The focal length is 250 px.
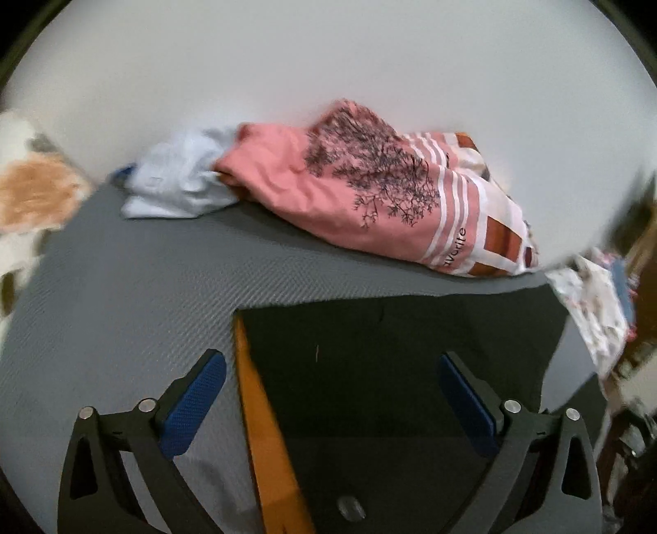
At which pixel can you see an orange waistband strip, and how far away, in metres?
[263,431], 0.156 metres

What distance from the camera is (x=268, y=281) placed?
25.8 cm

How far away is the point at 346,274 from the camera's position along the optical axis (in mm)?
302

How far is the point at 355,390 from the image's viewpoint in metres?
0.195

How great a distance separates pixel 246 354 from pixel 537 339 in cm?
49.1

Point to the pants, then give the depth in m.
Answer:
(390,348), 0.234 m

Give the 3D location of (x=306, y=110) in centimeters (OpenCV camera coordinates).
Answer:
(-3.4, -25.8, 33.7)

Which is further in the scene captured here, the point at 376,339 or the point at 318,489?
the point at 376,339

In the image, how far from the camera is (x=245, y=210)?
321 mm

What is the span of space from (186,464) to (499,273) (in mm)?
537

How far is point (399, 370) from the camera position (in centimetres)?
21.9

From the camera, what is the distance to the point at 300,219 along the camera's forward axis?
289 millimetres

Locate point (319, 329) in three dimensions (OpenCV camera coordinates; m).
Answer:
(-0.007, 0.050, 0.227)

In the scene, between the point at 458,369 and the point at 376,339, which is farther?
the point at 376,339

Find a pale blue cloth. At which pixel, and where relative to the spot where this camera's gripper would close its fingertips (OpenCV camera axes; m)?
(176, 184), offset (-0.180, -0.143, 0.119)

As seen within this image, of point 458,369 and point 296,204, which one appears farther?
point 296,204

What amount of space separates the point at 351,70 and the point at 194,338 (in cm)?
41.1

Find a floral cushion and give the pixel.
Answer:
(32, 196)

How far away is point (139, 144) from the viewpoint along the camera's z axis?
30.1 centimetres

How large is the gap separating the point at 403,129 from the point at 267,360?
1.375ft

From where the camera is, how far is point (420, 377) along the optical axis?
0.720 ft
